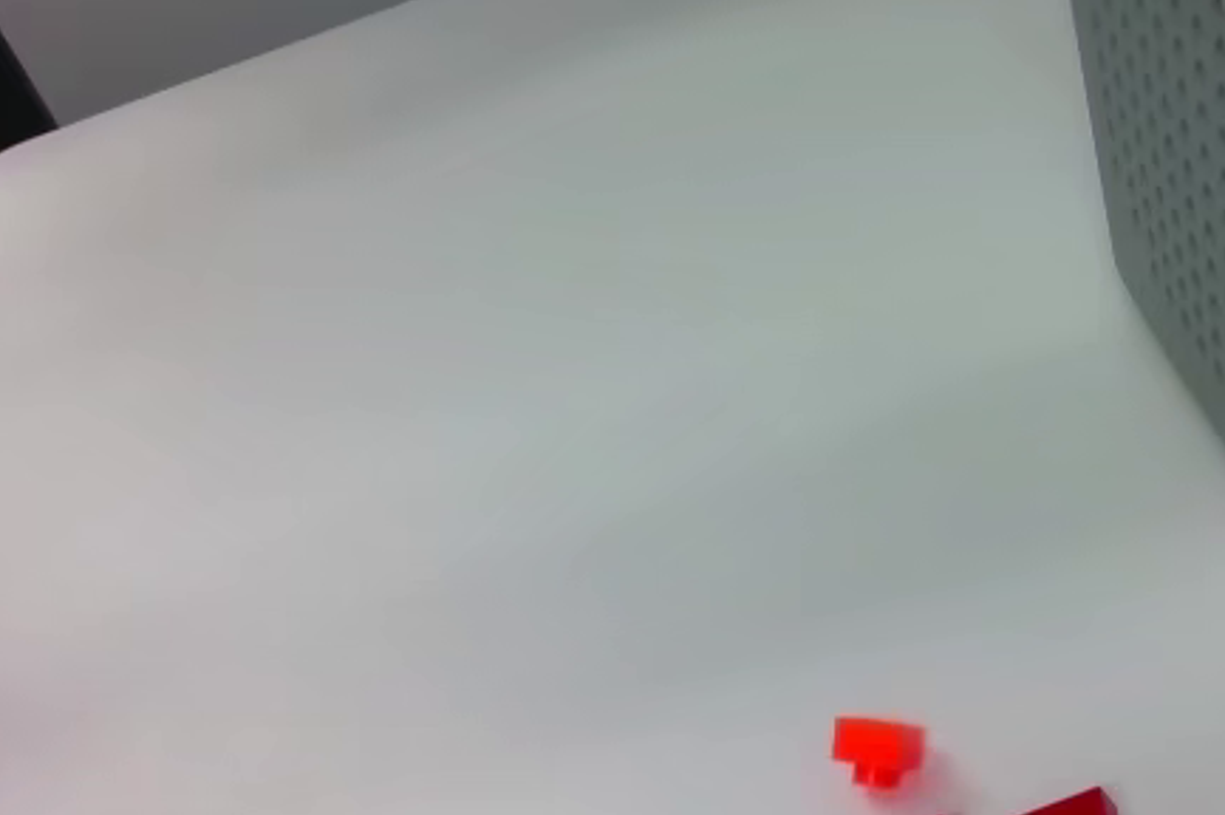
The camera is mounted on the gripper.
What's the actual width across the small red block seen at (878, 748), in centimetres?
Best guess: 2.1 cm.
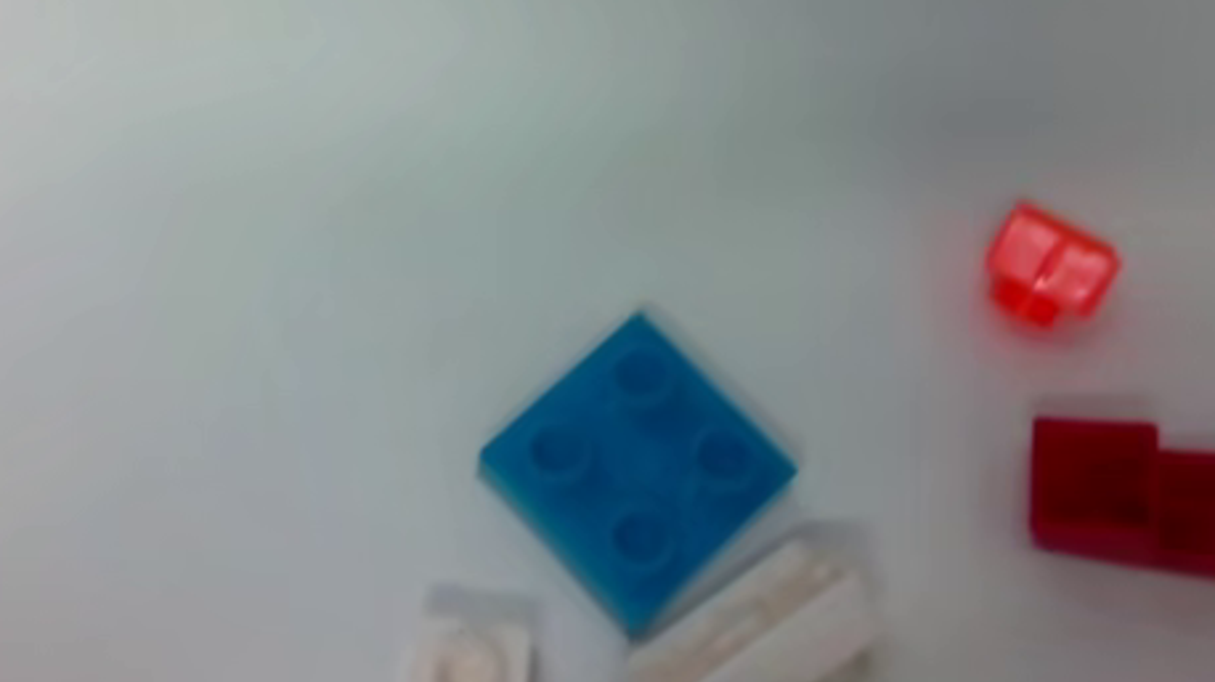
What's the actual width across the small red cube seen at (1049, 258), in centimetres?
Best guess: 1.7 cm.
